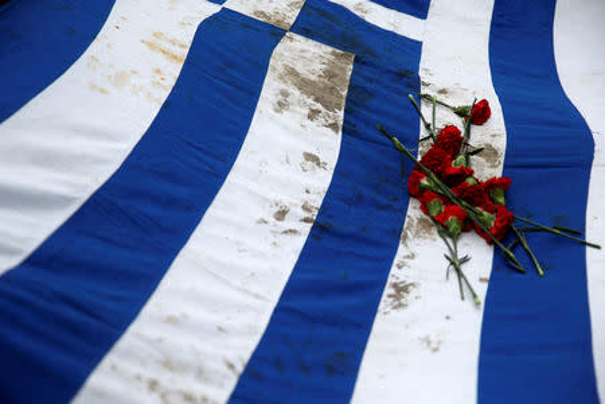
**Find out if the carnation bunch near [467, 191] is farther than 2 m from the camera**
No.

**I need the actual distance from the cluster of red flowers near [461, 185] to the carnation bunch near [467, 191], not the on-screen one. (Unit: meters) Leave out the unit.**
0.015

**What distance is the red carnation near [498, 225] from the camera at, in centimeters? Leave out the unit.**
84.8

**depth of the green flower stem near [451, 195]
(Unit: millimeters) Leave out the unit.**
890

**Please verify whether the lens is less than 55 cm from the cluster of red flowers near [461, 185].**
No.

